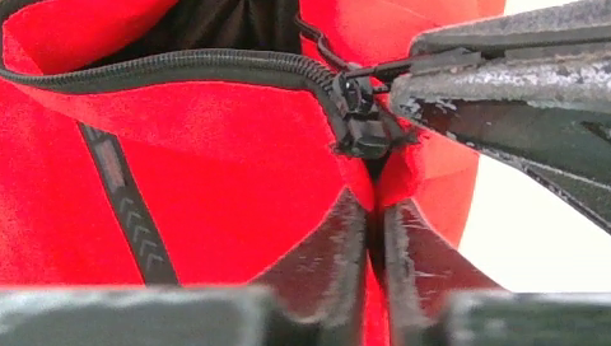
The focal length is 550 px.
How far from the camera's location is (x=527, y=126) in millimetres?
90

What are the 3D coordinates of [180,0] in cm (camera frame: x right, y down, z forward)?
(-7.5, -10.5, 33.8)

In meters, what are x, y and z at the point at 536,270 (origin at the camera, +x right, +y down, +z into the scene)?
(0.164, 0.069, 0.375)

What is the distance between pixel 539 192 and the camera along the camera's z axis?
39.6 cm

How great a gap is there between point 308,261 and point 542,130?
4.6cm

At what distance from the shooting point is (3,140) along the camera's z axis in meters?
0.30

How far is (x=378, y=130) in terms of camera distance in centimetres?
11.7

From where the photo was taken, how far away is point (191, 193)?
27.8 cm

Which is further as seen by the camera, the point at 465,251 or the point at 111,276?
the point at 465,251

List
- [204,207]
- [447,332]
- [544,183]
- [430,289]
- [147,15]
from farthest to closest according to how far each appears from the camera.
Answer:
[147,15], [204,207], [544,183], [430,289], [447,332]

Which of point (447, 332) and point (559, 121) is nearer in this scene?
point (447, 332)

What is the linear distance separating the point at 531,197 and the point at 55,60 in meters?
0.32

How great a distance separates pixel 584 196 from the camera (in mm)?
98

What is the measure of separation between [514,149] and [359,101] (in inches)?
1.40

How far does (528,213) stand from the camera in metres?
0.39

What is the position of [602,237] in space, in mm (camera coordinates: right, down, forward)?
(228, 50, 396)

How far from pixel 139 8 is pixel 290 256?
24.9 centimetres

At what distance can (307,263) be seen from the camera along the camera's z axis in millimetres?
92

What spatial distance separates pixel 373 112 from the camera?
11.8cm

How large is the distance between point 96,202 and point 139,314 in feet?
0.92

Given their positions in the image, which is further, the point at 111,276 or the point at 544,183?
the point at 111,276

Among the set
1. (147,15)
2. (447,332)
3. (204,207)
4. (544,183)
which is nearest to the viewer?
(447,332)

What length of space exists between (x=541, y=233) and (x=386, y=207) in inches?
12.14
